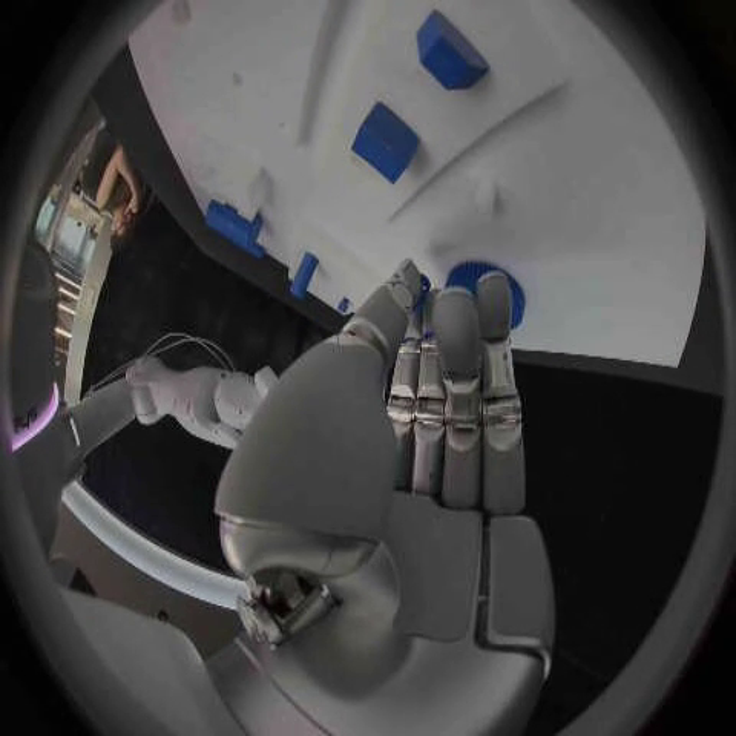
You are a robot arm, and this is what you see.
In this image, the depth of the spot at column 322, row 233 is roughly 7 inches.
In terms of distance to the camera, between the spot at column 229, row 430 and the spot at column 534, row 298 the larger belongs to the spot at column 229, row 430.
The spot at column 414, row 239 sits 5 inches from the camera.
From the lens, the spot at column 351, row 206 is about 5 inches away.
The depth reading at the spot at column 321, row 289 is 11 inches.
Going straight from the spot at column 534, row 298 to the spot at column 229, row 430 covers 16 inches.
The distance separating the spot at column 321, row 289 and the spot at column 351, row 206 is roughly 6 inches.
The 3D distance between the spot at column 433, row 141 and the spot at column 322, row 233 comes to 5 inches.
